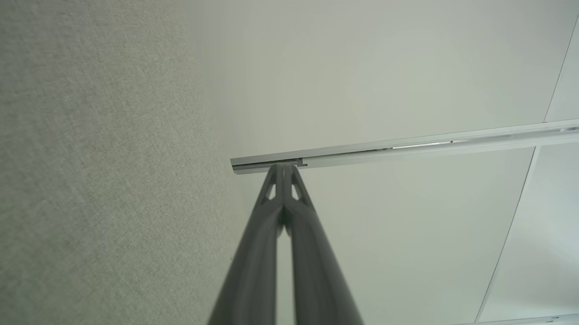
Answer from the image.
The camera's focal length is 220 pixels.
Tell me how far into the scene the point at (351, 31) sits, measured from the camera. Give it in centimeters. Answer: 56.2 centimeters
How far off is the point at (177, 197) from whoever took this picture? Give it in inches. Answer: 9.6 inches
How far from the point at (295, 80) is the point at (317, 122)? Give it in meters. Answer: 0.143 meters
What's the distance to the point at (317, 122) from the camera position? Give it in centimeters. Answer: 68.4 centimeters
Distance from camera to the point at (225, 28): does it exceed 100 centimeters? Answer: nope
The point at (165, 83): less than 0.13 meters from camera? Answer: nope
